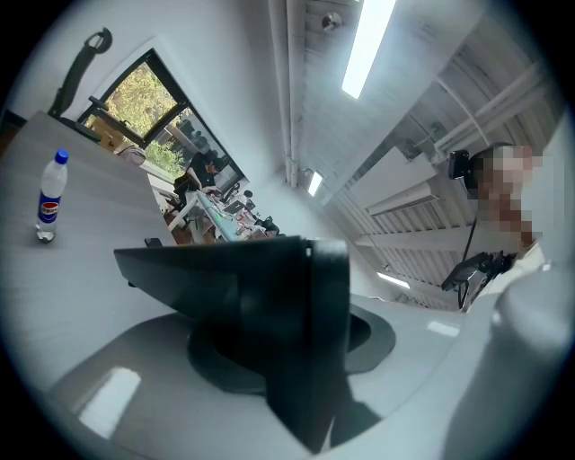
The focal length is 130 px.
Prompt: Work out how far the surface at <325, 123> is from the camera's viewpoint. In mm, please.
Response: 1980mm

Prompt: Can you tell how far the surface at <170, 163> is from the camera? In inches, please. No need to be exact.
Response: 73in

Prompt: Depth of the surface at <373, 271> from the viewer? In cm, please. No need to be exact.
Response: 410cm

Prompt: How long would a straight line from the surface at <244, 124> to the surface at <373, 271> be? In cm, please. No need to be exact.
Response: 548cm

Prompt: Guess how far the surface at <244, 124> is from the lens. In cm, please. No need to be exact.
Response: 213cm

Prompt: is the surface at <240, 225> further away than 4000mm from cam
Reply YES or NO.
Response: NO

